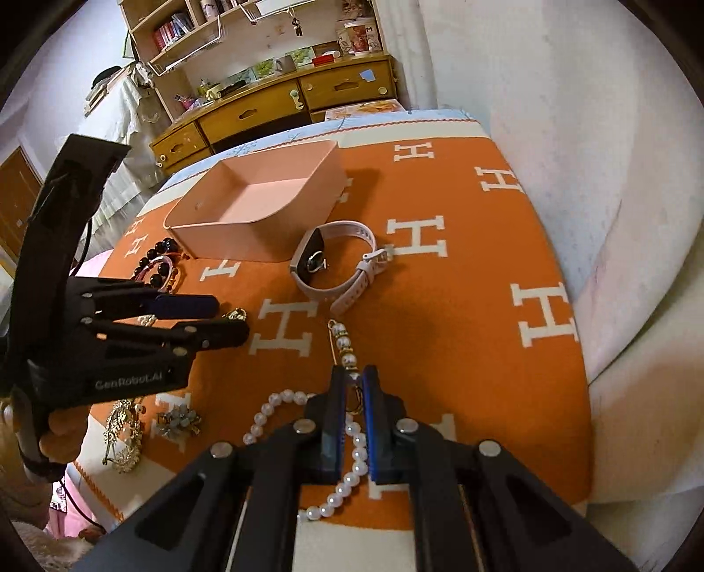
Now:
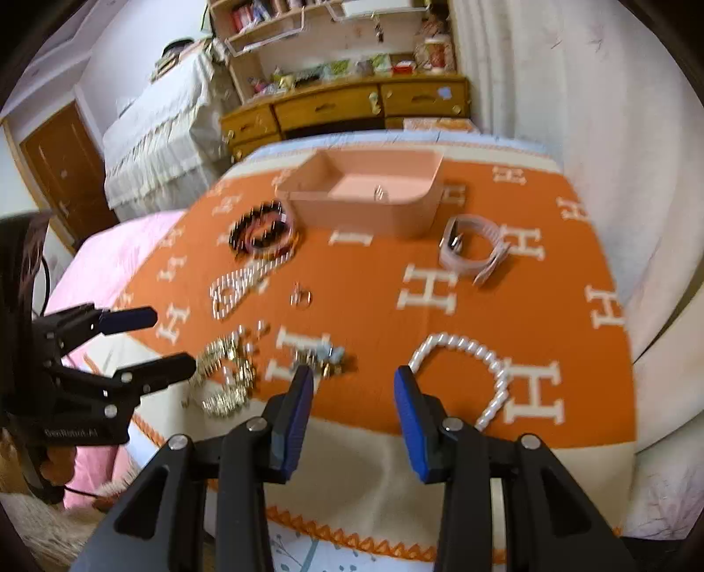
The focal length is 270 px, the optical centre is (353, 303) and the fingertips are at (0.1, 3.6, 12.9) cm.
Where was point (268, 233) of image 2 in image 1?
[154, 277]
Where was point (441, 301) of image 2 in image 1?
[294, 342]
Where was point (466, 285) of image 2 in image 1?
[326, 314]
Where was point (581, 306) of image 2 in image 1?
[500, 317]
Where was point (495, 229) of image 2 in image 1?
[370, 229]
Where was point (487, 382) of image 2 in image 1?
[344, 448]
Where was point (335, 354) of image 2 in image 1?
[186, 420]
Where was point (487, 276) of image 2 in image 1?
[353, 299]
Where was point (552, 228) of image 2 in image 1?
[462, 210]
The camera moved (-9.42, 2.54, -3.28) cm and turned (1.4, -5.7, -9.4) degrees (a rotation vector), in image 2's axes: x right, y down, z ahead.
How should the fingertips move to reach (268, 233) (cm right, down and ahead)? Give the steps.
Same point in image 1: (154, 277)
Lens distortion: too large to triangulate
Depth: about 29.7 cm
Right of the camera: about -9.9 cm
Down from the camera: about -8.2 cm
Offset = (right, down, depth) - fingertips = (-9.9, -8.2, 29.7) - (0.1, 3.6, 12.9) = (-10.0, -11.8, 16.8) cm
Would the fingertips close on that exact spot? no
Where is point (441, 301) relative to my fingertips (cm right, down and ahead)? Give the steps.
Same point in image 1: (294, 342)
Lens distortion: small
With the camera's turn undone = (294, 342) rotated by (-1.4, 5.7, 9.4) degrees = (315, 340)
Parallax in x = 315 - 441 = -126 px
Pixels from centre = 315 - 353 = -38 px
Depth = (focal length * move right - pixels from centre * move ahead) / parallax = (270 * (-9.42) - (-38) * (-3.28)) / (-126) = (-2543.4 - 124.64) / (-126) = -2668.04 / (-126) = 21.2 cm
Right of the camera: about 7.1 cm
Down from the camera: about -0.1 cm
Offset = (right, down, depth) - fingertips = (7.1, -0.1, 21.2) - (0.1, 3.6, 12.9) = (7.0, -3.7, 8.3) cm
Would the fingertips close on that exact spot? no
